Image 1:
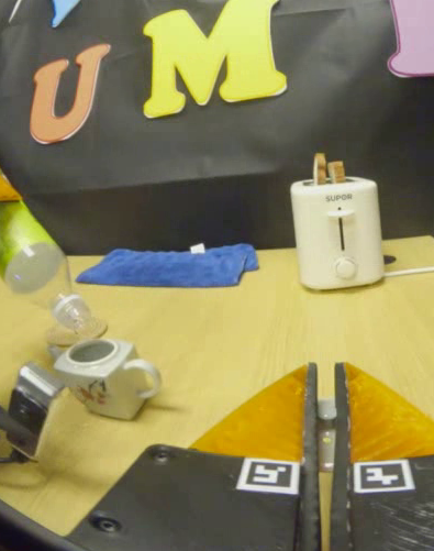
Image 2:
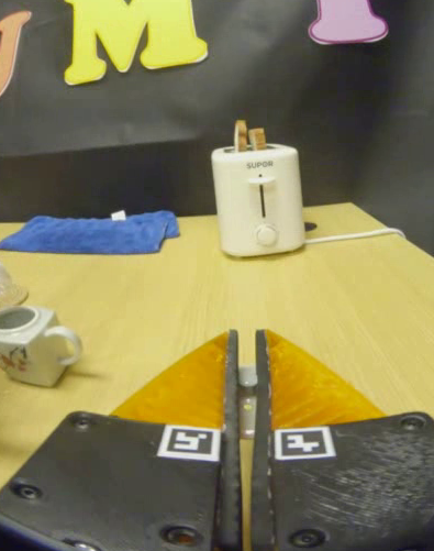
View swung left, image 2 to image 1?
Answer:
yes
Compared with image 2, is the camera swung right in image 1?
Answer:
no
